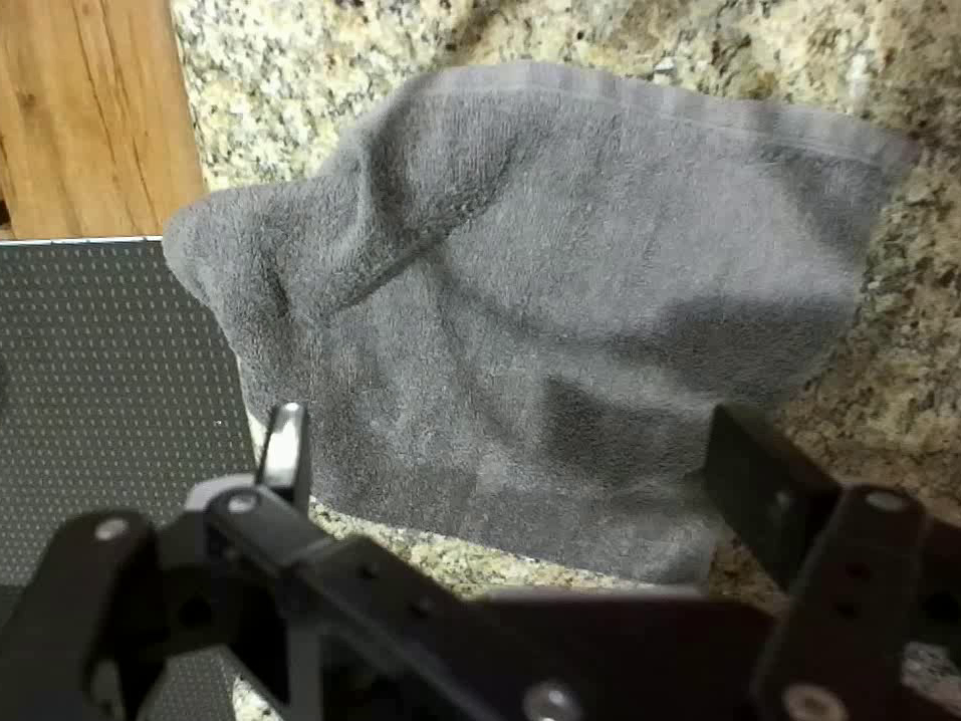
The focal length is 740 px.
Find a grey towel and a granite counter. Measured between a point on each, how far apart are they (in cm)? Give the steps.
Grey towel: pixel (562, 252), depth ≈ 37.2 cm
Granite counter: pixel (934, 331), depth ≈ 40.6 cm
Difference in the image plane ≈ 21.7 cm
Depth difference = 40.6 - 37.2 = 3.4 cm
Straight-line distance = sqrt(difference in the image plane^2 + depth difference^2) = sqrt(21.7^2 + 3.4^2) = 22.0 cm
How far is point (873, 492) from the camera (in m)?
0.121
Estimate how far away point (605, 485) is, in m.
0.454
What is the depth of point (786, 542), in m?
0.131
